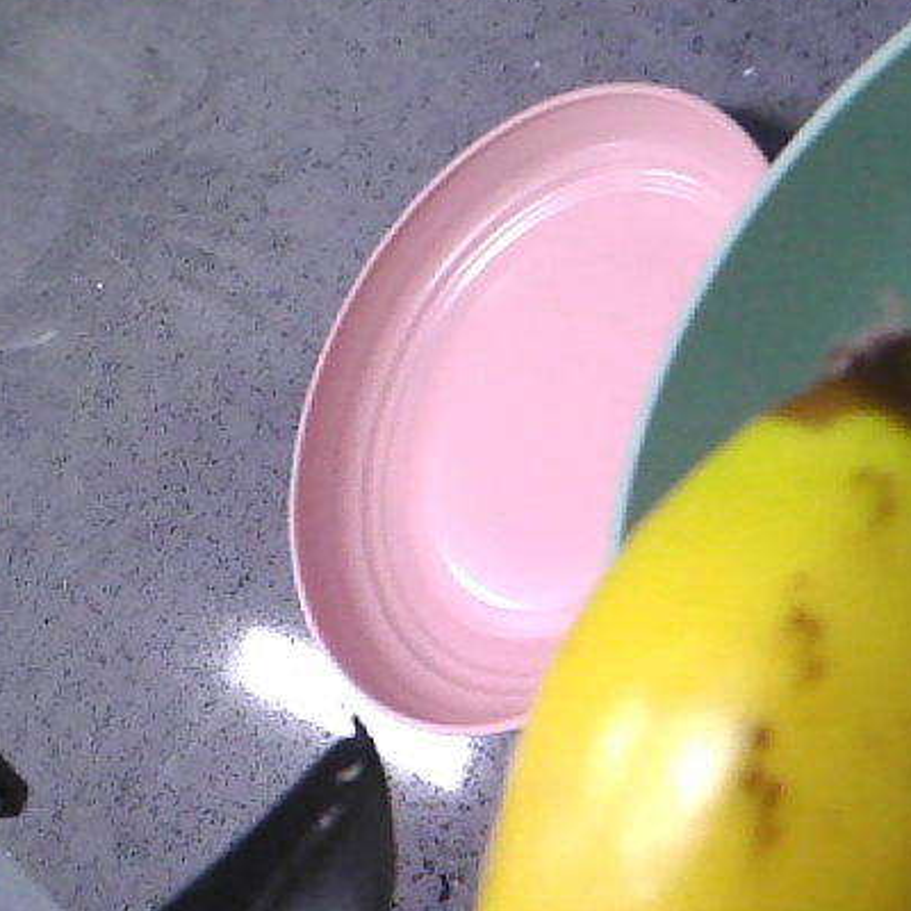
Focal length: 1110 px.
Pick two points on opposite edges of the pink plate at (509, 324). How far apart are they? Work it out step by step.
Real size ≈ 19.1 cm
Edges: (369, 691), (615, 86)
Size in pixels = √((615 − 369)² + (691 − 86)²) = 653 px
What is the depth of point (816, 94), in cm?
31.5
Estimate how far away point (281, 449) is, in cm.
44.3
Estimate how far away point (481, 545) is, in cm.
34.5
